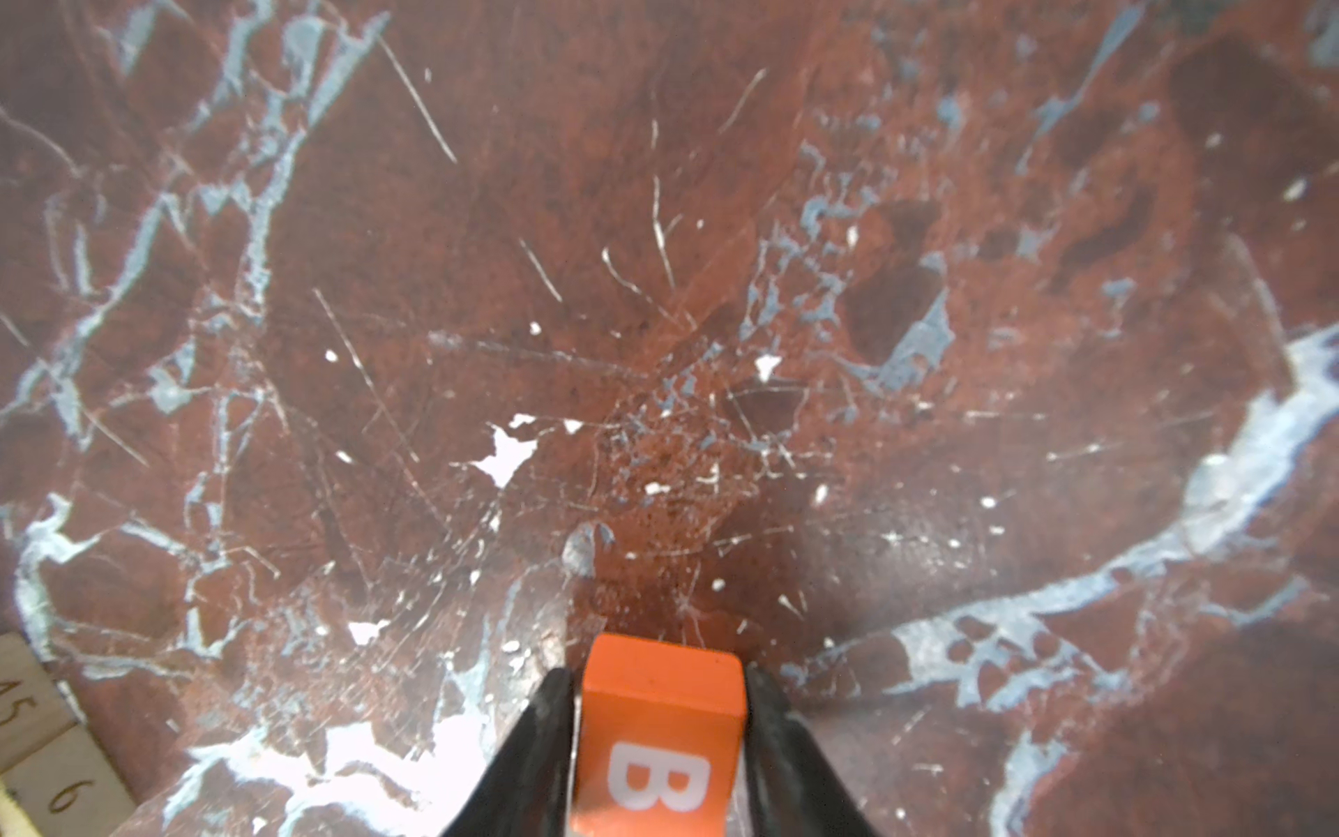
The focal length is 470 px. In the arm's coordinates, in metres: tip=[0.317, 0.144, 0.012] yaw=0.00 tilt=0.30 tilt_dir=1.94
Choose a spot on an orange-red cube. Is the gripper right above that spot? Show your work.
Orange-red cube: at (663, 731)
Where the gripper would land: (647, 691)
Error right in the picture ~ 0.004 m
Error up in the picture ~ 0.003 m
Picture right, in the arm's axes = (cos(yaw), sin(yaw)) = (cos(0.00), sin(0.00)) = (1.000, 0.000)
Picture up, in the arm's axes = (-sin(yaw), cos(yaw)) = (0.000, 1.000)
Move = error right * picture right + error up * picture up = 0.004 * (1.000, 0.000) + 0.003 * (0.000, 1.000) = (0.004, 0.003) m
Target = tip + move = (0.317, 0.144) + (0.004, 0.003) = (0.321, 0.147) m
Length of the move = sqrt(0.004**2 + 0.003**2) = 0.005 m
Lined up (within 0.02 m)? 0.005 < 0.02, so yes
